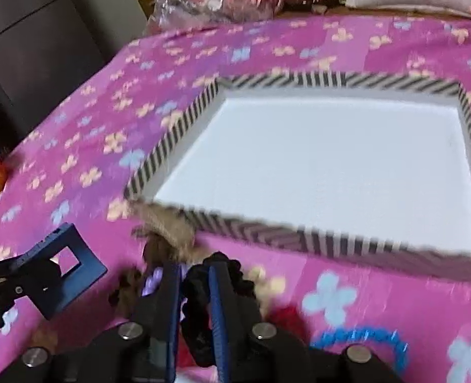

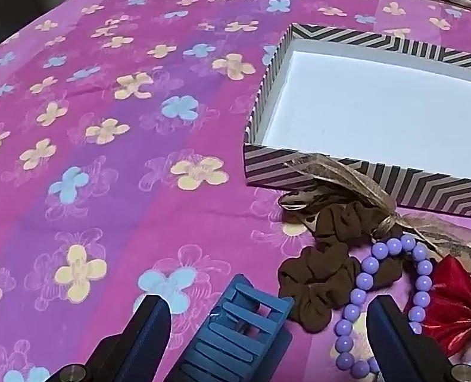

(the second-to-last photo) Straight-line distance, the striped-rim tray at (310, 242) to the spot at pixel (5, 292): twenty centimetres.
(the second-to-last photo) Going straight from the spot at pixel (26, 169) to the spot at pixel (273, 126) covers forty-nine centimetres.
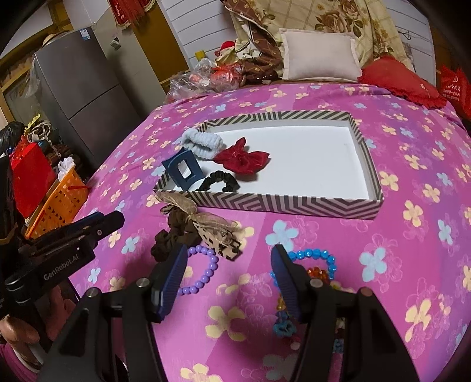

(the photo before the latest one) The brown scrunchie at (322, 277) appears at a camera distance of nineteen centimetres.
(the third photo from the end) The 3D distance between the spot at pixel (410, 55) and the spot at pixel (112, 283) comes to fifty centimetres.
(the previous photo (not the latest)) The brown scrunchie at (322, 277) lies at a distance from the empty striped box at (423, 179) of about nine centimetres.
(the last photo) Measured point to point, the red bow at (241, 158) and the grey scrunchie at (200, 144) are nine centimetres apart.
